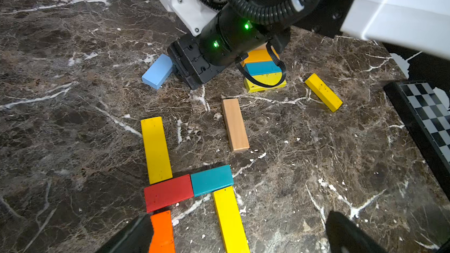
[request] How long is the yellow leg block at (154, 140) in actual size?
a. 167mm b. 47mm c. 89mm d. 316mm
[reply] c.
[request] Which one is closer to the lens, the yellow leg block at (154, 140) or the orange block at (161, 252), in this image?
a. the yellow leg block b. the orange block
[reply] b.
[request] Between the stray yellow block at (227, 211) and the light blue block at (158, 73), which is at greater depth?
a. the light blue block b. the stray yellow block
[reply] a.
